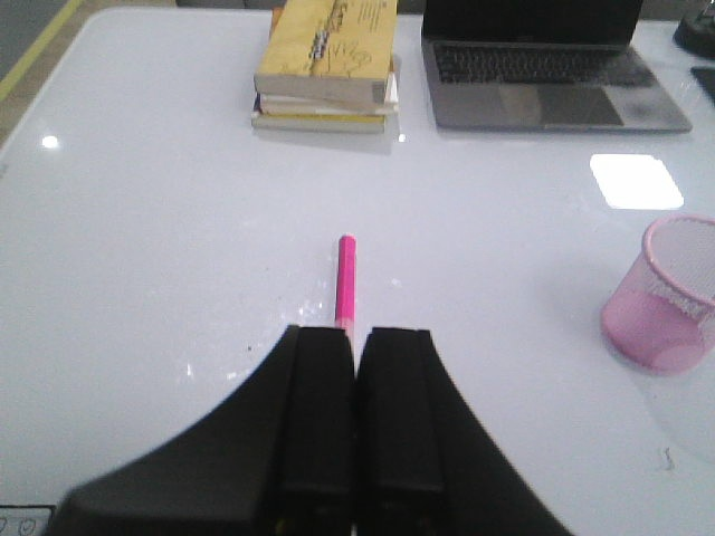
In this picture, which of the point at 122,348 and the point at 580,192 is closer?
the point at 122,348

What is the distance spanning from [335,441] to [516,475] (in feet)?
0.085

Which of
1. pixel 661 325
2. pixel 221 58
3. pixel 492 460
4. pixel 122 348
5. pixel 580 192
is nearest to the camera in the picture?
pixel 492 460

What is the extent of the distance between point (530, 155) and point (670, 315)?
271 millimetres

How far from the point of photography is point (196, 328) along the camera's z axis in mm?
448

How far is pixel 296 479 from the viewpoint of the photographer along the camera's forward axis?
0.074m

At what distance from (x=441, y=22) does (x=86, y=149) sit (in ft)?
1.576

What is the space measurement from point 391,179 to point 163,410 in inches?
12.38

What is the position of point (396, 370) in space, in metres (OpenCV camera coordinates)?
(0.007, 0.023, 0.100)

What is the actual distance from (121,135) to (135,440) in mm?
360

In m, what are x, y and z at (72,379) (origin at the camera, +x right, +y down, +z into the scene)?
(-0.216, 0.102, 0.416)

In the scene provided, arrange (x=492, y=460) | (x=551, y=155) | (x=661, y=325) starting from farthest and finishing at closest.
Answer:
(x=551, y=155) → (x=661, y=325) → (x=492, y=460)

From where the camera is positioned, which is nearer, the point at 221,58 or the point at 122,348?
the point at 122,348

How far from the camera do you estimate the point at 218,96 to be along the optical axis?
67.0 cm

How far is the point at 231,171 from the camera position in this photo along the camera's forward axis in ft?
1.900

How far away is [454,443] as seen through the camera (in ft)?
0.266

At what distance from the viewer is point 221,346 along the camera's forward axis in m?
0.438

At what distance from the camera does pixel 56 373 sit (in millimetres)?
418

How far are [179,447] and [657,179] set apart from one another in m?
0.628

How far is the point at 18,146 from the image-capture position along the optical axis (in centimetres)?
59.4

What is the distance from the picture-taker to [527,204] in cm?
55.9

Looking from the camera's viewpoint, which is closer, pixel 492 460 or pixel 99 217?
pixel 492 460

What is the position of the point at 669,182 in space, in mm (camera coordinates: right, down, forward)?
(332, -65, 589)
